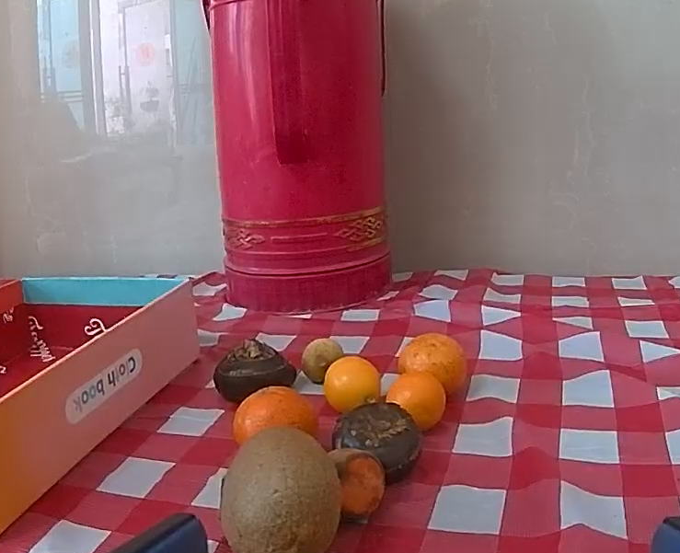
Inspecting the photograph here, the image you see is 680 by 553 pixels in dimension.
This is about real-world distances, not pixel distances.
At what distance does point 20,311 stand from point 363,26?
1.170 feet

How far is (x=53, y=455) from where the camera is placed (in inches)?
12.57

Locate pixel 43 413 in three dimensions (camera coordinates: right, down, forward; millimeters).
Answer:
(-148, 63, 313)

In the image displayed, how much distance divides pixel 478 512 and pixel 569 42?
47.8 cm

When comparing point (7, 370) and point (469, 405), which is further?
point (7, 370)

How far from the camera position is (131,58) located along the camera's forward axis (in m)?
0.722

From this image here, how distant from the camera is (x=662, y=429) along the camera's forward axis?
323mm

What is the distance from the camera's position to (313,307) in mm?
560

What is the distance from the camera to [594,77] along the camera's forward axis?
0.593 m

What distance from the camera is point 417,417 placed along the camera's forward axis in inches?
13.44

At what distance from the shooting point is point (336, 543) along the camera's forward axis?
264mm

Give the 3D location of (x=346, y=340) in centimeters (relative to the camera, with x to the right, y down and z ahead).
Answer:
(0.5, 4.6, 49.3)

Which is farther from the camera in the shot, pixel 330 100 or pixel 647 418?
pixel 330 100

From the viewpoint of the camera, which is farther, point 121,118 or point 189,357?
point 121,118

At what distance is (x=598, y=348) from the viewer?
0.420m

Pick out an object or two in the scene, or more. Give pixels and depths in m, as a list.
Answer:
- kiwi [282,501]: 0.234 m

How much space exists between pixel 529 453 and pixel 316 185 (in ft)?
0.976

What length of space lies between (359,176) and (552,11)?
0.248 metres
